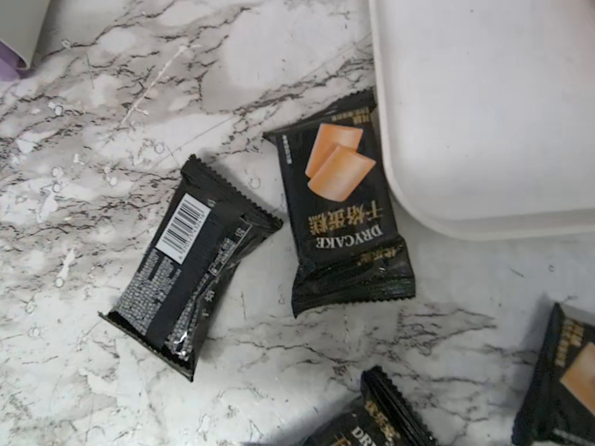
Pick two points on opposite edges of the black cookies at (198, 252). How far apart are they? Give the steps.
Real size ≈ 8.0 cm
Opposite edges: (144, 346), (236, 188)
Size in pixels = sqrt((236 - 144)^2 + (346 - 188)^2) = 183 px
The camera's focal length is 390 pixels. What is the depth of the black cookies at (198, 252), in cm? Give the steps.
Distance = focal length * real size / size in pixels = 390 * 8.0 / 183 = 17.0 cm
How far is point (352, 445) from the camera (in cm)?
15.0
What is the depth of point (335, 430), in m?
0.153
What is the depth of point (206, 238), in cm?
17.8
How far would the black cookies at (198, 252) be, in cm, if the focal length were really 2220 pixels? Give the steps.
Distance = focal length * real size / size in pixels = 2220 * 8.0 / 183 = 97.0 cm
